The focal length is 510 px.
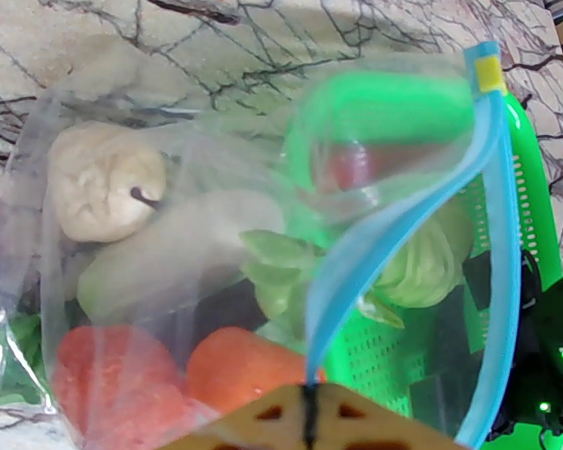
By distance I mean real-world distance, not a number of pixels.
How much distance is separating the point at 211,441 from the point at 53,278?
0.232 meters

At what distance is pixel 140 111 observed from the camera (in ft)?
1.067

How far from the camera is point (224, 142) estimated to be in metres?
0.323

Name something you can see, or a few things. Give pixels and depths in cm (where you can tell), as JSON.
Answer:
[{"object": "pale bulb", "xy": [101, 192], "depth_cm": 25.1}, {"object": "napa cabbage", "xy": [188, 244]}]

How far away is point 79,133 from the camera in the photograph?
259 mm

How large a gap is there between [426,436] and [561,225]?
63.2 centimetres

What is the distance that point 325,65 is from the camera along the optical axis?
16.21 inches

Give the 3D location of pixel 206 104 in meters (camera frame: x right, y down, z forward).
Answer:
(-0.054, -0.084, 0.349)

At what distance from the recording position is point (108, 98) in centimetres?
31.3

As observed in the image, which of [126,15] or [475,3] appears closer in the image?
[126,15]

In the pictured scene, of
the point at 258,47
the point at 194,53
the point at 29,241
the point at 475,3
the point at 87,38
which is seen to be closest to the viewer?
the point at 29,241

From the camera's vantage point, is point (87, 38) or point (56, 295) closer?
point (56, 295)

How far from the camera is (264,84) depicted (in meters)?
0.378

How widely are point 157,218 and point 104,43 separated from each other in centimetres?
14.4

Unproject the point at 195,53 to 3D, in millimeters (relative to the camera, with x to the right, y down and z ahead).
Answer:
(-64, -123, 350)

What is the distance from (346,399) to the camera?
0.085 meters

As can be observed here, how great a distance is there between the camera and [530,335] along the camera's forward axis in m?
0.278

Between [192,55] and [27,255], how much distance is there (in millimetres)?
183
